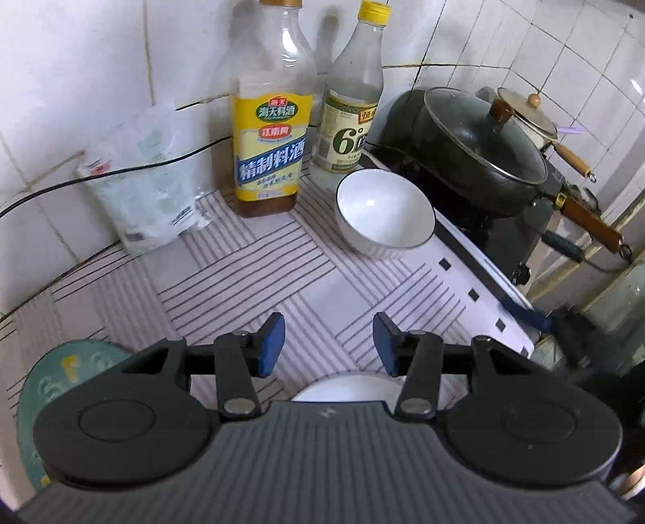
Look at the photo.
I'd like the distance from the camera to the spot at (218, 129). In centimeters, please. 31.5 centimeters
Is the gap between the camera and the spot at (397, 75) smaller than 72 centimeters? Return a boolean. true
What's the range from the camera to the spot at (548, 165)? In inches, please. 30.3 inches
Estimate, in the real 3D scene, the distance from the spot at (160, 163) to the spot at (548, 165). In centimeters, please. 106.2 centimeters
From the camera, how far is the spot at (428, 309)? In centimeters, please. 33.6 centimeters
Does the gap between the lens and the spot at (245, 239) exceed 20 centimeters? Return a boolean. true
